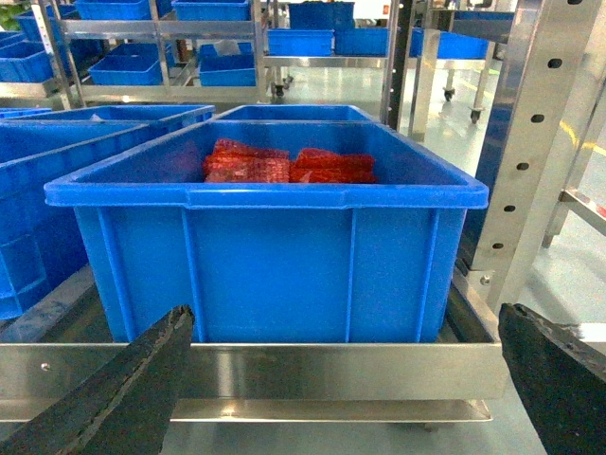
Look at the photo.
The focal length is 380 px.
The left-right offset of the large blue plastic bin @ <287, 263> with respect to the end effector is 0.030 metres left.
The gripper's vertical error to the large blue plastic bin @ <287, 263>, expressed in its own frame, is 0.107 metres down.
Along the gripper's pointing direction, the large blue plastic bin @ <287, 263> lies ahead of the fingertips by 0.185 metres.
